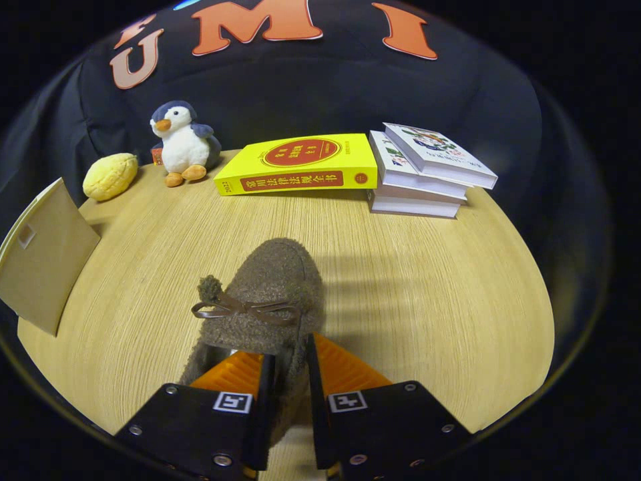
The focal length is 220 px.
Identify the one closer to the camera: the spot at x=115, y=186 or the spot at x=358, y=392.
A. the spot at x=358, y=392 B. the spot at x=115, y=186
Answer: A.
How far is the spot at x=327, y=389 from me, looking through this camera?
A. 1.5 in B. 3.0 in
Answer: B.
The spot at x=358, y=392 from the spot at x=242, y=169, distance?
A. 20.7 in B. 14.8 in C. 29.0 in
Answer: B.
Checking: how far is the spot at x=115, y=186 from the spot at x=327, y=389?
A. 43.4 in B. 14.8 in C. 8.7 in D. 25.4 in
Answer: D.
